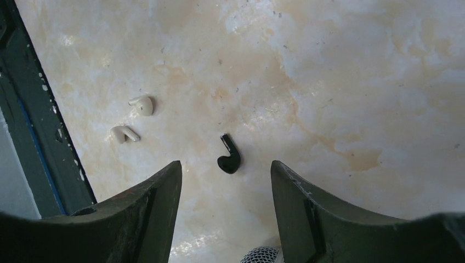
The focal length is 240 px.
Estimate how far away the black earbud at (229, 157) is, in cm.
19.3
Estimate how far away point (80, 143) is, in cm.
28.4
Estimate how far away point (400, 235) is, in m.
0.041
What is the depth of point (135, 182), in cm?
24.8
